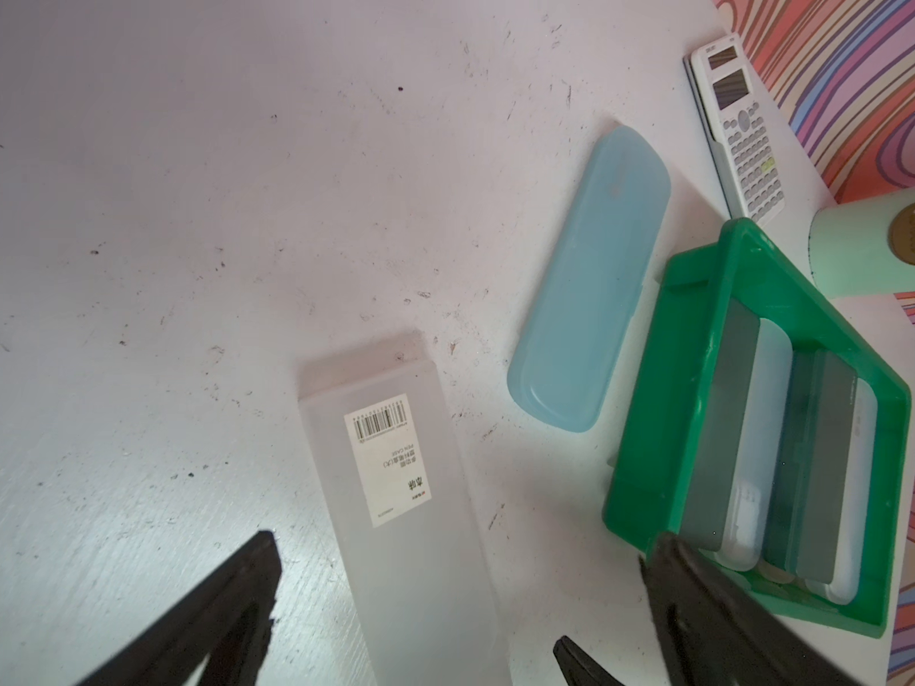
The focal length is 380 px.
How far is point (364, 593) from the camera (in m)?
0.211
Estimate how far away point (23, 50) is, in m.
0.155
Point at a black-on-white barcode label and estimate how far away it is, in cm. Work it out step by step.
Pixel: (382, 432)
Edges: (374, 404), (403, 512)
Apparent size = √((403 - 374)² + (512 - 404)²) = 112 px
Physical size ≈ 6.2 cm
Distance from the camera = focal length × physical size / apparent size = 380 × 6.2 / 112 = 21.0 cm
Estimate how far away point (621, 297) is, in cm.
28.2
